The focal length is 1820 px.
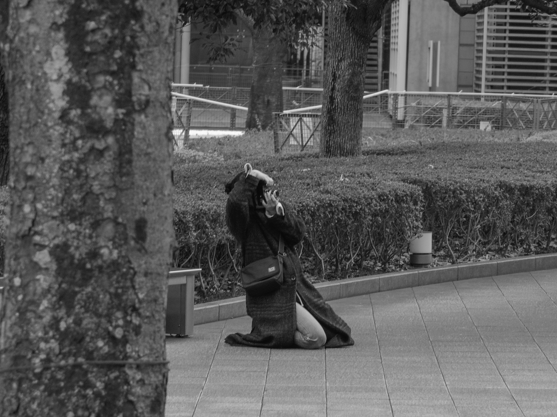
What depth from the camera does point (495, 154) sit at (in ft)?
73.3

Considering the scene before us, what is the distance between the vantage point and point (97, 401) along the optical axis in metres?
4.42

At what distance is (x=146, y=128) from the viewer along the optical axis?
4.40 m

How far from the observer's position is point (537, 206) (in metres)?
17.9

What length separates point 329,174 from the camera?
688 inches

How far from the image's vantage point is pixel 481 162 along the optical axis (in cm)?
2007

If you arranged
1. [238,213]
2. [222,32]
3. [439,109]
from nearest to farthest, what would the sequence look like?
[238,213]
[222,32]
[439,109]

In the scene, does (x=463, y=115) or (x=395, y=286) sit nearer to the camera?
(x=395, y=286)

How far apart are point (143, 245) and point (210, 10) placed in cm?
1421

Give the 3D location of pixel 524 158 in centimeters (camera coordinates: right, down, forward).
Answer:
(286, -58, 2121)

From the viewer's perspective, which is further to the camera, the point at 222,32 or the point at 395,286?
the point at 222,32

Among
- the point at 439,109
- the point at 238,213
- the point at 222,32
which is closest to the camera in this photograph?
the point at 238,213

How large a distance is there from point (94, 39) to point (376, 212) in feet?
37.0

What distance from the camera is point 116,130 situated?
433cm

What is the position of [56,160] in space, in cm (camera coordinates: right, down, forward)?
(-52, -11, 430)

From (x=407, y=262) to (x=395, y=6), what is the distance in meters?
34.6

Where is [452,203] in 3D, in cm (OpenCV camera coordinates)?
(161, -5, 1676)

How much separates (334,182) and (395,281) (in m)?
1.07

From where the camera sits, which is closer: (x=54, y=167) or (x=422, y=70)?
(x=54, y=167)

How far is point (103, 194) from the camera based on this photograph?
4338 mm

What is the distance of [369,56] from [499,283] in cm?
3658

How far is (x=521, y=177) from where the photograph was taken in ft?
59.3

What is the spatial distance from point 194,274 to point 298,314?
98 centimetres
